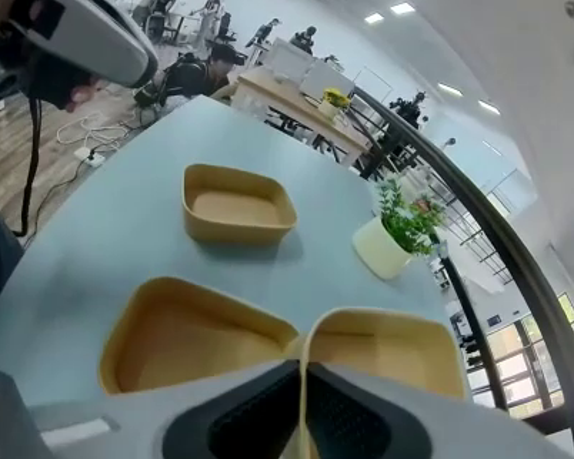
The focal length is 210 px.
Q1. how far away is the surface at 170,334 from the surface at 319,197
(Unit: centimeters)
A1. 42.9 centimeters

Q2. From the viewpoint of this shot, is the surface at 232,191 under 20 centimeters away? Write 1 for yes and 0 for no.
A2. 0

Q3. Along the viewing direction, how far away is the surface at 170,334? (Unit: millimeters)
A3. 184 millimeters

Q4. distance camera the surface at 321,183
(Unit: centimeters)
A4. 58.2 centimeters

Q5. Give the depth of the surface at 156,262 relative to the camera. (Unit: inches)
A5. 9.5 inches

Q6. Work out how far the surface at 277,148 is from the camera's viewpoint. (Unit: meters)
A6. 0.593 meters

